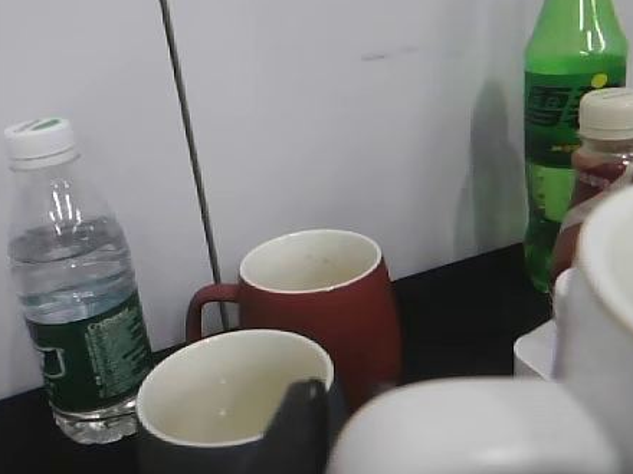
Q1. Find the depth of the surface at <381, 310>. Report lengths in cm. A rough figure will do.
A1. 36 cm.

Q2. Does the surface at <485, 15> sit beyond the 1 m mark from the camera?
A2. No.

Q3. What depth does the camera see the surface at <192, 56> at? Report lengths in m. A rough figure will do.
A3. 0.41 m.

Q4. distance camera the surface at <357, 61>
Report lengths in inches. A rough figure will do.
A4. 18 in.

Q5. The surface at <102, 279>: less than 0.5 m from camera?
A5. Yes.

